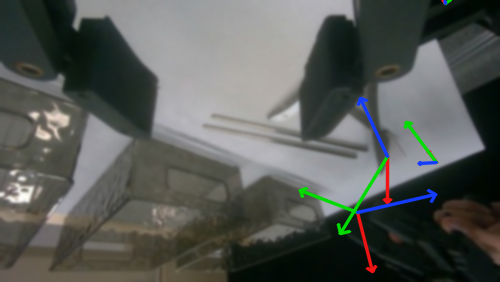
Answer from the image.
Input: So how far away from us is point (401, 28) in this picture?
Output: 5.3 cm
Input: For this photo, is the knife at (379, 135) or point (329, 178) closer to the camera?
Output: the knife at (379, 135)
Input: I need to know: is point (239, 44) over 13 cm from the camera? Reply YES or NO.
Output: YES
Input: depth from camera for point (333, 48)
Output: 7.1 cm
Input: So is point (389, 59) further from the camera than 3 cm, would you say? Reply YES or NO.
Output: YES
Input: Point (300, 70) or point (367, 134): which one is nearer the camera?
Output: point (300, 70)
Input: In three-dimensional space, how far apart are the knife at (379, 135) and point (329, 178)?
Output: 12.6 cm
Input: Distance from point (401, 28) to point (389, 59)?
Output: 1.1 cm
